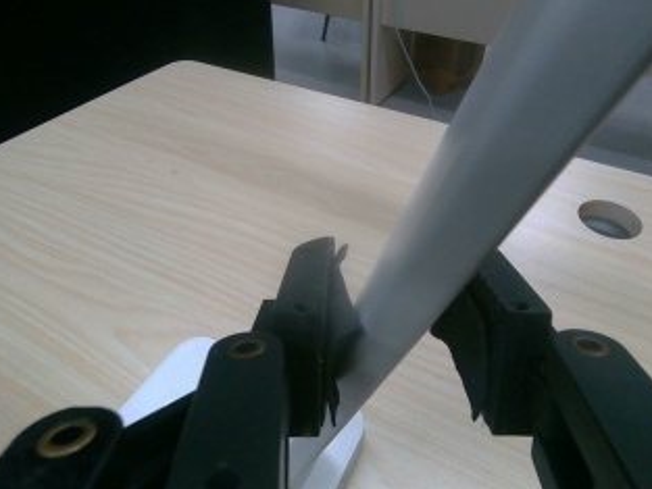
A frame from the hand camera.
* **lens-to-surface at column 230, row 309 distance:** 0.30m.
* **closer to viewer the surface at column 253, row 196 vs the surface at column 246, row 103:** The surface at column 253, row 196.
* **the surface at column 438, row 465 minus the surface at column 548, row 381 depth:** 0.16m.
